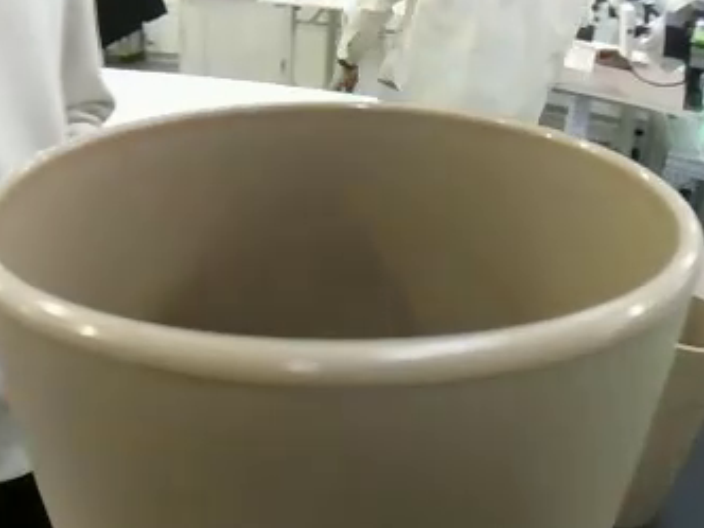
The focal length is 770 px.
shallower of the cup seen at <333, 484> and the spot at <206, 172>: The cup seen at <333, 484>.
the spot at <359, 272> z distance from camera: 116 mm.
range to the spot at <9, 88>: 557 mm.
